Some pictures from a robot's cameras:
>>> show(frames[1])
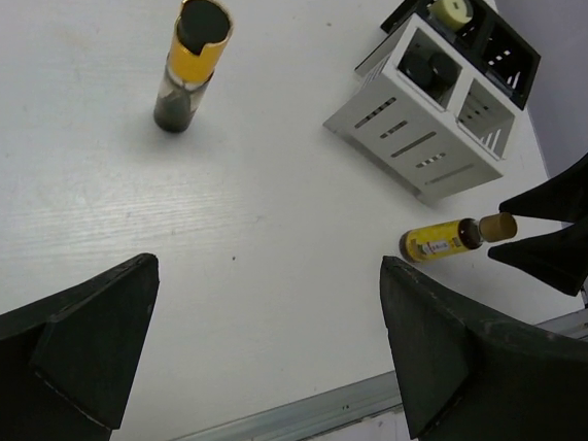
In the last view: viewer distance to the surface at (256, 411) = 42.6 centimeters
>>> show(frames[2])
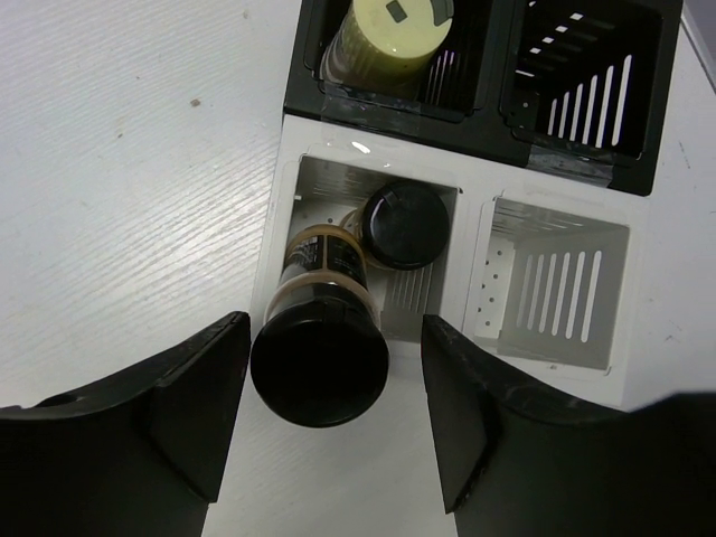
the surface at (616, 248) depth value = 22.4 centimeters
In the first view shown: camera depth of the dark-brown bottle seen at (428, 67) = 45.2 centimeters
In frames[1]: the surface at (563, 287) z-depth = 37.9 centimeters
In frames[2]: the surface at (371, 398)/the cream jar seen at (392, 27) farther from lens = the cream jar seen at (392, 27)
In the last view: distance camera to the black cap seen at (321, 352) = 12.3 centimeters
